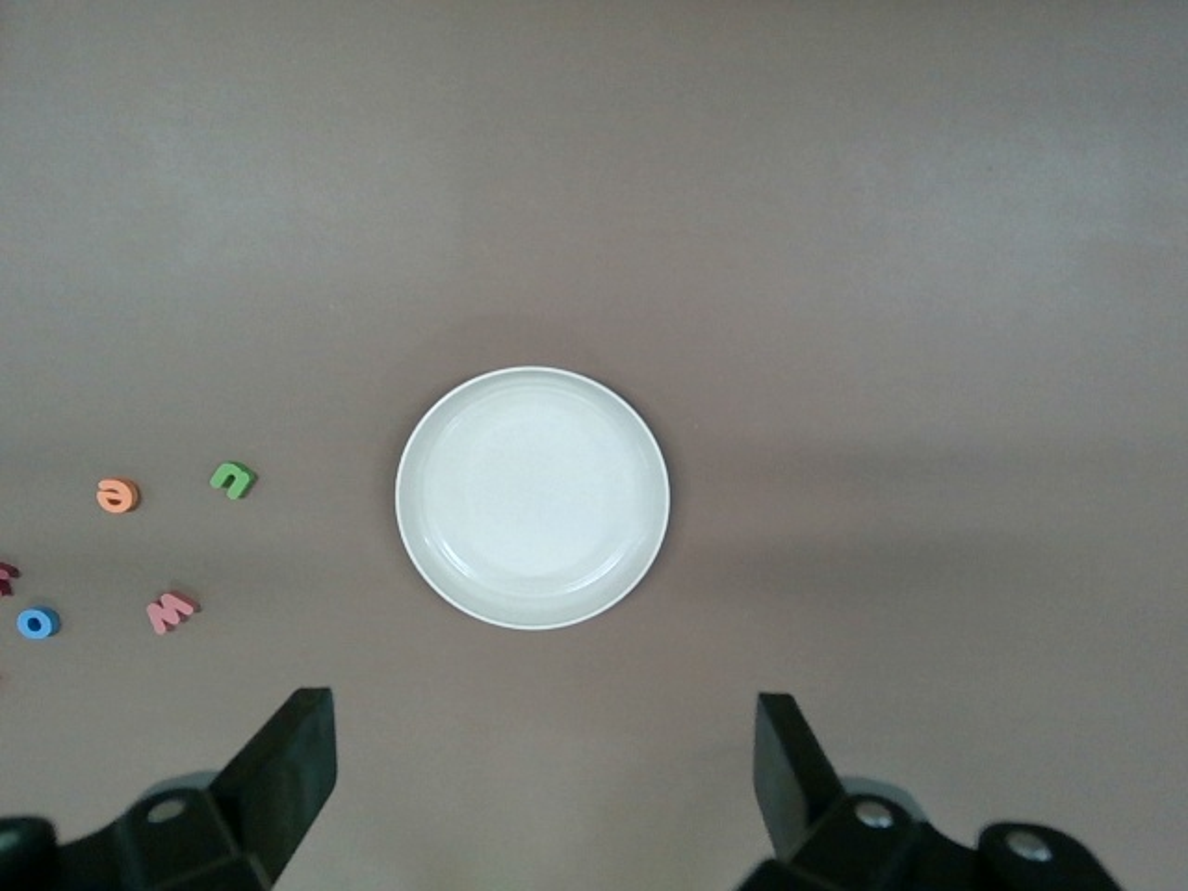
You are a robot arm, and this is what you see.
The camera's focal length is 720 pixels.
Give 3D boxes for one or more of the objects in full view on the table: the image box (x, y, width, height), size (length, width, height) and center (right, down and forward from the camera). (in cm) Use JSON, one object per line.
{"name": "white plate", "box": [395, 368, 275, 261], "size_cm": [19.4, 19.2, 1.9], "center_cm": [-4.5, 4.1, 53.6]}

